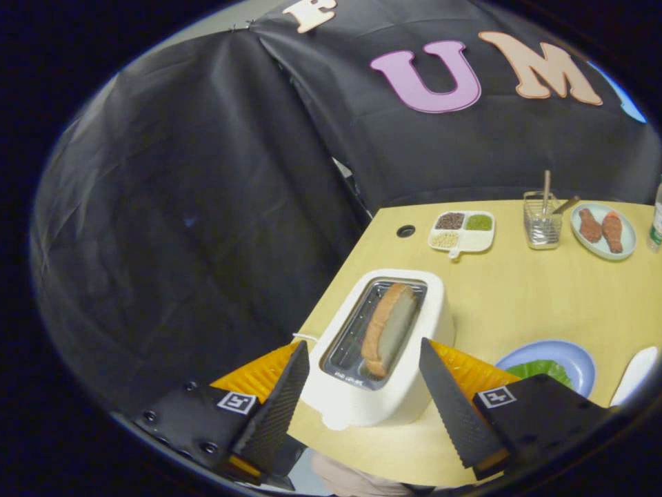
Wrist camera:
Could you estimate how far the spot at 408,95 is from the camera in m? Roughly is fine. About 0.53 metres from the camera.
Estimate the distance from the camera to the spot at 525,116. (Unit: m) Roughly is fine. Roughly 0.35 metres.
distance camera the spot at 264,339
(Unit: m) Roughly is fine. Roughly 0.61 metres.
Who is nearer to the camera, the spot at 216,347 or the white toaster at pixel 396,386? It's the white toaster at pixel 396,386.
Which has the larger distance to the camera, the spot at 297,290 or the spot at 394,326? Looks like the spot at 297,290.
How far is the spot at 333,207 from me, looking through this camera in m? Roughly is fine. The spot at 333,207 sits about 0.75 metres away.
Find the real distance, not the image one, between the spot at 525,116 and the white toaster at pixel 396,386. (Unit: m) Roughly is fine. About 0.81 metres apart.
